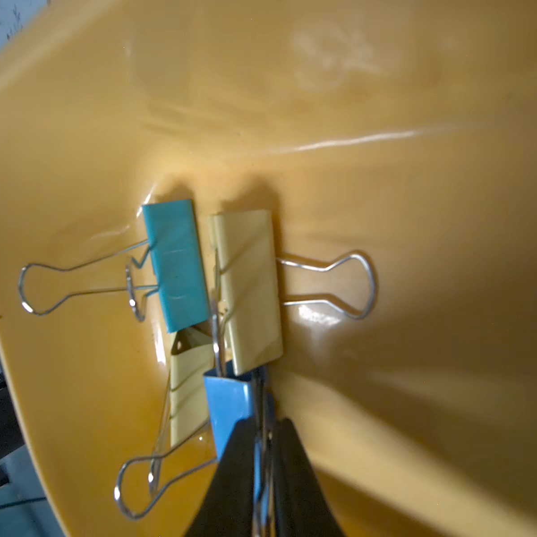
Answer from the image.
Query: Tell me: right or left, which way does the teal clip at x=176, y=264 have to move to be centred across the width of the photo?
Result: right
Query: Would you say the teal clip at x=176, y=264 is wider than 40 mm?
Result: no
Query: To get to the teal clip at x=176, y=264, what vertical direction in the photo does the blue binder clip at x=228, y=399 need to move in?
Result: up
